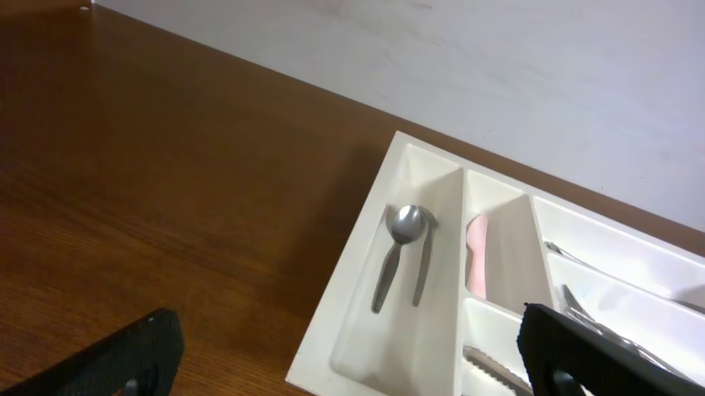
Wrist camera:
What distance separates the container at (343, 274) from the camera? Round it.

around 0.20 metres

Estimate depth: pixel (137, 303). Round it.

around 0.24 metres

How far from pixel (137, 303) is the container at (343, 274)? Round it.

around 0.15 metres

